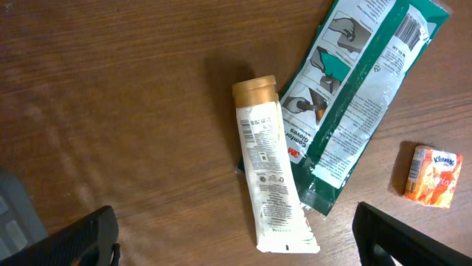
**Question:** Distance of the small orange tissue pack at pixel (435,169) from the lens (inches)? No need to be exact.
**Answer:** 12 inches

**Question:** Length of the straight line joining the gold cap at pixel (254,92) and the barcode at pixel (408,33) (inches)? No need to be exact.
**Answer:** 9 inches

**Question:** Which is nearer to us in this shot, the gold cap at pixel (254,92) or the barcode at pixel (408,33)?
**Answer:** The gold cap

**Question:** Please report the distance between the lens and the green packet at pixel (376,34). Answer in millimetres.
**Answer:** 288 millimetres

